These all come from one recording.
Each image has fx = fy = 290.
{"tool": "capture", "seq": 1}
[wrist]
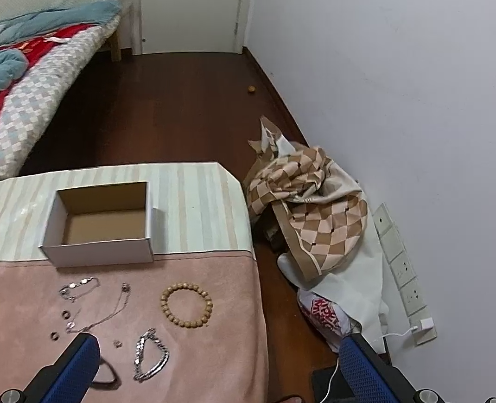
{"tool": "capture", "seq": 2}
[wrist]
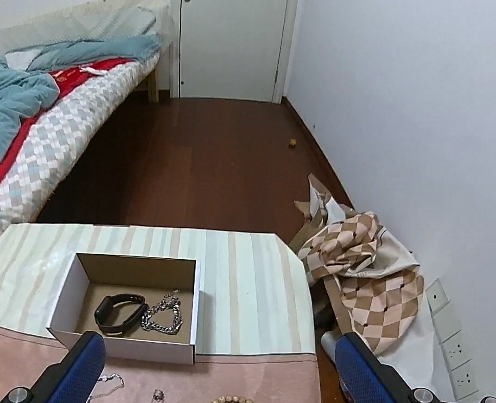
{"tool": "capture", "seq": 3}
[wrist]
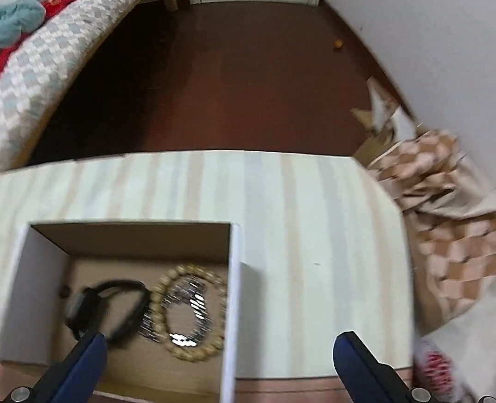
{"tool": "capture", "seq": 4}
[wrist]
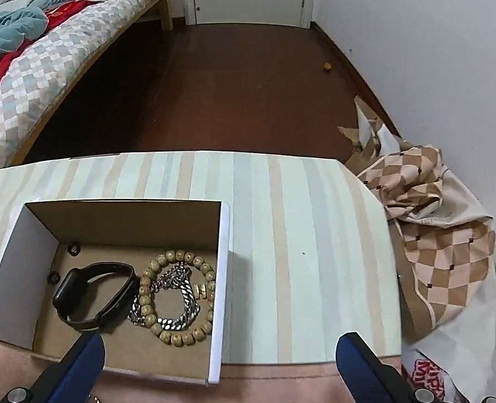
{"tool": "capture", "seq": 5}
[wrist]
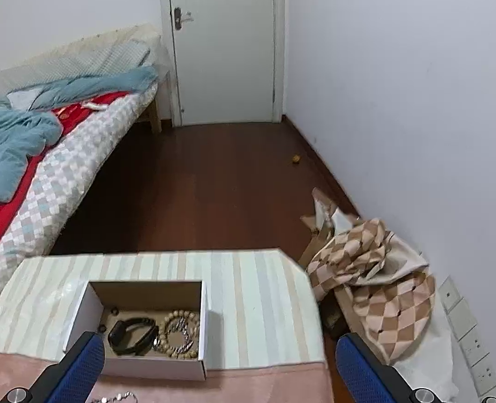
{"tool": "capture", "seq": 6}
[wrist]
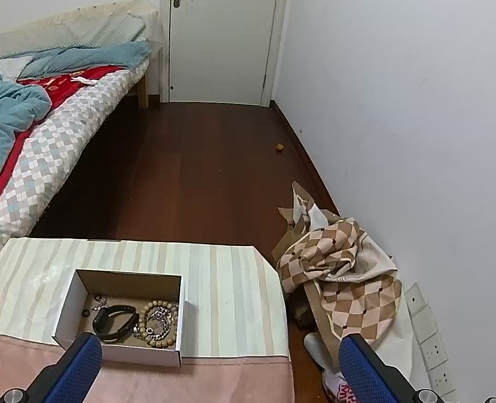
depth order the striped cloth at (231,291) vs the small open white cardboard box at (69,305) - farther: the striped cloth
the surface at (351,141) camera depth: 1.2 m
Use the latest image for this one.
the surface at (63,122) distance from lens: 0.9 m
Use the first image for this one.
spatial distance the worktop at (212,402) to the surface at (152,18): 2.5 m
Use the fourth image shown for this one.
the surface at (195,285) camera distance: 0.2 m
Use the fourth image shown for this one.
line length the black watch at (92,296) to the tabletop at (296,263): 0.2 m
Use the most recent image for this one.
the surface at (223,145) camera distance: 1.8 m
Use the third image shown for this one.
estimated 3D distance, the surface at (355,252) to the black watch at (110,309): 0.2 m
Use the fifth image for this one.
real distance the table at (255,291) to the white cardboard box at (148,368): 0.2 m
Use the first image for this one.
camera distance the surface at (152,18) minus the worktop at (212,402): 1.6 m
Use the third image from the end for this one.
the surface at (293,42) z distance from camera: 1.7 m
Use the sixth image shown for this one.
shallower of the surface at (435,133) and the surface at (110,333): the surface at (110,333)
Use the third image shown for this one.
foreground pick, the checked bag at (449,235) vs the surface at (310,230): the surface at (310,230)
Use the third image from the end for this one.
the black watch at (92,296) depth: 0.2 m
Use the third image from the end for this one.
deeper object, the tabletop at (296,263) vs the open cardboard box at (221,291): the tabletop
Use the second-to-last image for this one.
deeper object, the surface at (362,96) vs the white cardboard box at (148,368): the surface at (362,96)
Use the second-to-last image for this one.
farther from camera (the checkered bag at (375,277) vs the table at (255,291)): the checkered bag
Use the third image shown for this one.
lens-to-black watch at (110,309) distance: 0.2 m
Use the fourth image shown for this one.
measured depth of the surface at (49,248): 0.2 m
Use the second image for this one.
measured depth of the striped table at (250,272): 0.4 m
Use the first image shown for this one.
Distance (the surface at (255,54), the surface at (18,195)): 2.1 m
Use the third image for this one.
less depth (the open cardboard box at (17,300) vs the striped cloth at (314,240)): the open cardboard box
